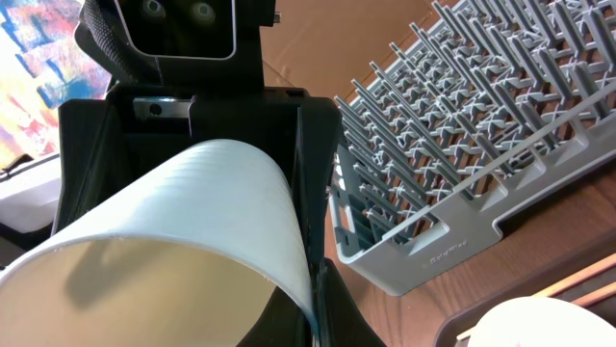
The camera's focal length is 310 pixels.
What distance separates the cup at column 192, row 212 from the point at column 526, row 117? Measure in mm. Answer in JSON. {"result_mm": 389}
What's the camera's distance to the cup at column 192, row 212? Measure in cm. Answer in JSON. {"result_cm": 7.5}
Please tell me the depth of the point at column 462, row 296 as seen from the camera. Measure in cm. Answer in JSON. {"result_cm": 35.5}
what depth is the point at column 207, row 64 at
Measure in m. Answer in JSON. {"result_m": 0.141}
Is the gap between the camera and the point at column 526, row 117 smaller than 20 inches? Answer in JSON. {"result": true}
